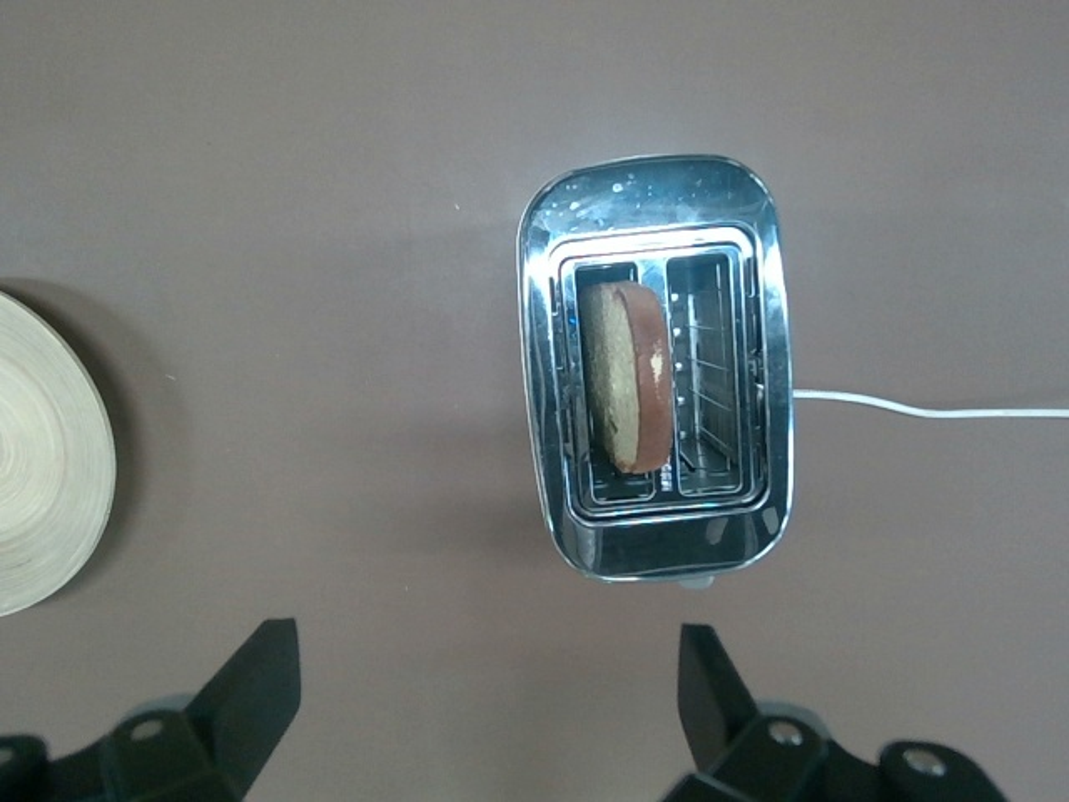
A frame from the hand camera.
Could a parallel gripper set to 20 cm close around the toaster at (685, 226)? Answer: Yes
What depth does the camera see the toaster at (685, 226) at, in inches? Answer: 14.2
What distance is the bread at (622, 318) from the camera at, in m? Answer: 0.337
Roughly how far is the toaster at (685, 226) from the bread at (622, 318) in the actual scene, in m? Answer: 0.070
